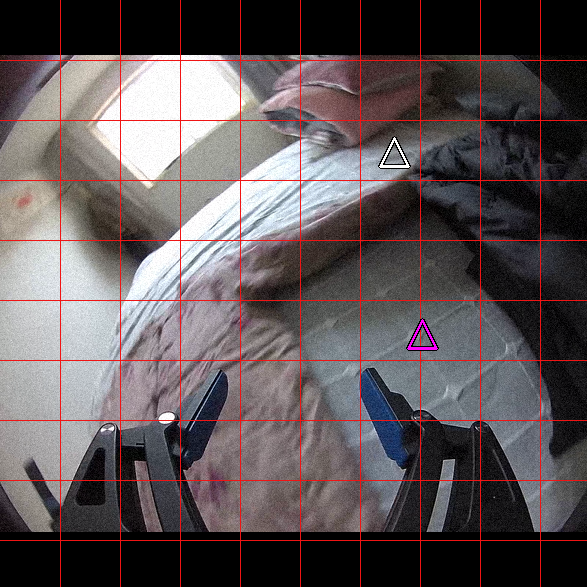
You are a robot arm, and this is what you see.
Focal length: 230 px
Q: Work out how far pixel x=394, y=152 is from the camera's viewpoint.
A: 40.8 cm.
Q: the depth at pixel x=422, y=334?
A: 19.5 cm.
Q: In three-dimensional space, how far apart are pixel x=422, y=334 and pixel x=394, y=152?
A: 47.5 cm.
